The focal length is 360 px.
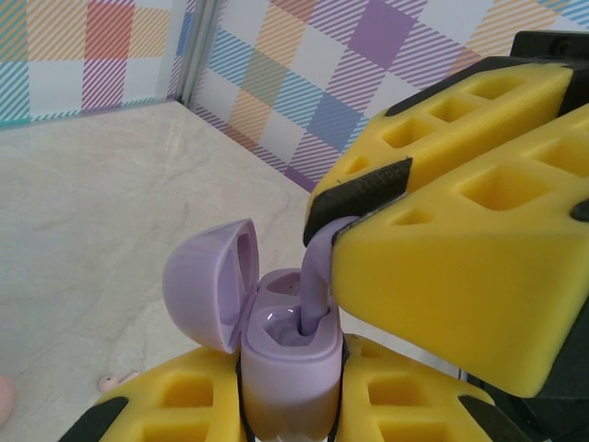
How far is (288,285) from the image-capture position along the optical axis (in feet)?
0.299

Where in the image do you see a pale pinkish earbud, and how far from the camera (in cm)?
(109, 378), 31.7 cm

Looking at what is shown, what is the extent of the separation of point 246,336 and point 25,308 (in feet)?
1.178

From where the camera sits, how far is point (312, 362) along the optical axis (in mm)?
65

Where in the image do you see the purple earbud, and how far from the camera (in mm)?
(313, 285), 74 mm

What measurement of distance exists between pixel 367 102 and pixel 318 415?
676 mm

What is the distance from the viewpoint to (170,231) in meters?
0.484

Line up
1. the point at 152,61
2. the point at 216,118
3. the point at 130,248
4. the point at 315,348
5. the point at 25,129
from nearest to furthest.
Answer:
1. the point at 315,348
2. the point at 130,248
3. the point at 25,129
4. the point at 152,61
5. the point at 216,118

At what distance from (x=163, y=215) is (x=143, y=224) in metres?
0.035

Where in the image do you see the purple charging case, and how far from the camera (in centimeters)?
(287, 369), 6.5 centimeters

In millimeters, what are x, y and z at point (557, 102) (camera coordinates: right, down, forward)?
(58, -26, 78)

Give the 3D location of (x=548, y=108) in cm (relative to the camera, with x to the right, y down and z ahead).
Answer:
(5.6, -2.5, 7.8)

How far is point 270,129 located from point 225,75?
0.501 ft

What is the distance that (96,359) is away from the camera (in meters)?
0.326

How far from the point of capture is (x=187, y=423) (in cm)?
6.0

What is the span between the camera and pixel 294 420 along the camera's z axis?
0.224 feet

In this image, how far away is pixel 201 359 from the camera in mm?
77

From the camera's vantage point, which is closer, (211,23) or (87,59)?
(87,59)

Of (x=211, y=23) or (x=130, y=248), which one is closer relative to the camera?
(x=130, y=248)

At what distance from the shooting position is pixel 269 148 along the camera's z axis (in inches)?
31.80
